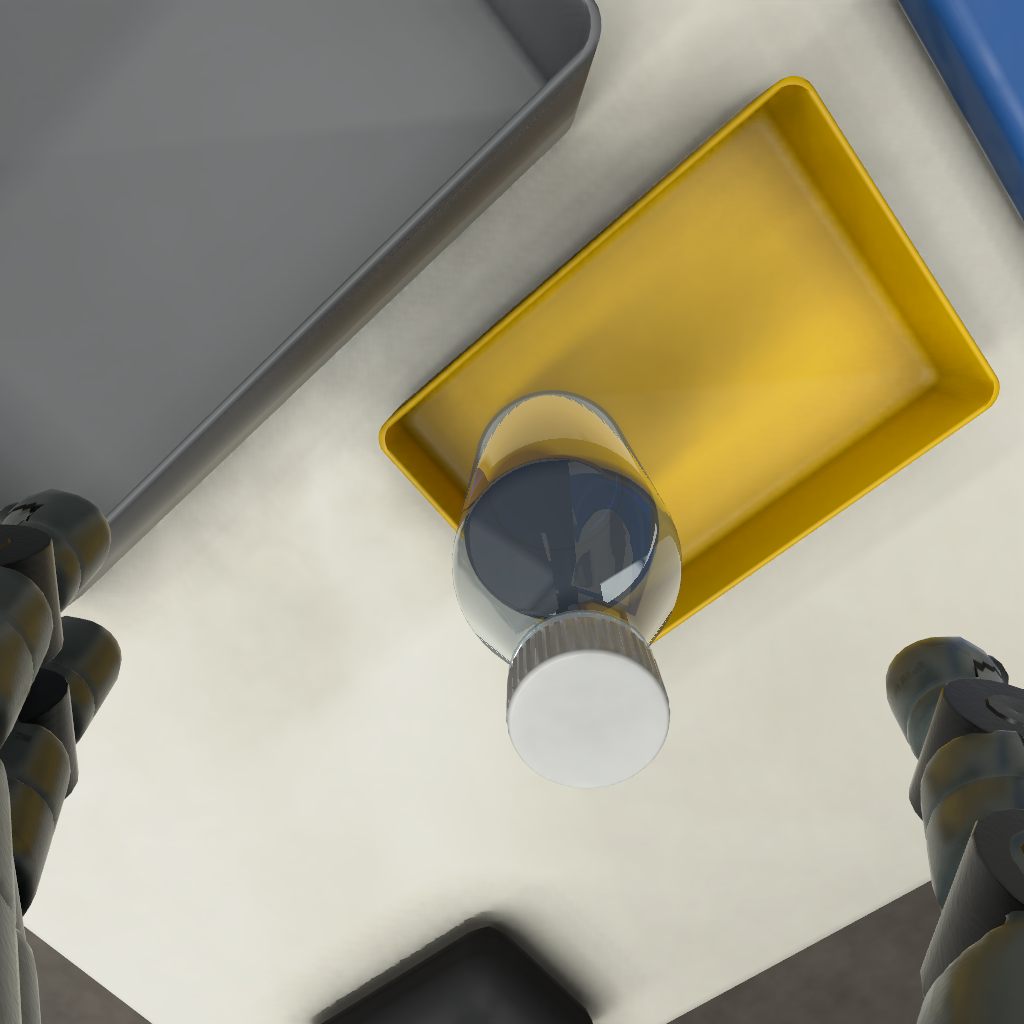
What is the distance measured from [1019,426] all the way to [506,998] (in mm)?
420

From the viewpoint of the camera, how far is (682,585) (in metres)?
0.367

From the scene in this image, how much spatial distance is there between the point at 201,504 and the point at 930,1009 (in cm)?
38.0

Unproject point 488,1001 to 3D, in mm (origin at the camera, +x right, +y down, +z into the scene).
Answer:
(-14, 285, 428)

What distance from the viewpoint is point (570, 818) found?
0.444 m

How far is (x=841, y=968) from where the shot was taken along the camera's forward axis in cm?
146.9

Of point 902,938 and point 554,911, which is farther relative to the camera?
point 902,938

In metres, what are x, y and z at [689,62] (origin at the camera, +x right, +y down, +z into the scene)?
(0.076, -0.193, 0.315)

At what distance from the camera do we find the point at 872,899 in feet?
1.506

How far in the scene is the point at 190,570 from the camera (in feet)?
1.300

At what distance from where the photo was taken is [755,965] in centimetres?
47.9

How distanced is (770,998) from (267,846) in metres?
1.473

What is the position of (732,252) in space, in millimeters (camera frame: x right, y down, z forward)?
(101, -119, 336)

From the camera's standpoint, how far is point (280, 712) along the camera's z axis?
16.69 inches

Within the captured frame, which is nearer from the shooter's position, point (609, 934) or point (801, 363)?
point (801, 363)

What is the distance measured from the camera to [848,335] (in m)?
0.347

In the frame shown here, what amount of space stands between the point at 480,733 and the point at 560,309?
0.792ft

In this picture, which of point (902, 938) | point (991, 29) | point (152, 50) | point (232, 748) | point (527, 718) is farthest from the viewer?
point (902, 938)

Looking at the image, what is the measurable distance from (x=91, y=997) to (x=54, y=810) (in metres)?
1.928

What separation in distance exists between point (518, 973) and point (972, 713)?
428 millimetres

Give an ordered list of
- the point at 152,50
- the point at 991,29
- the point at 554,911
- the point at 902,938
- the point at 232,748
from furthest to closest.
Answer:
the point at 902,938, the point at 554,911, the point at 232,748, the point at 152,50, the point at 991,29

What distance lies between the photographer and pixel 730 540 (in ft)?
1.213
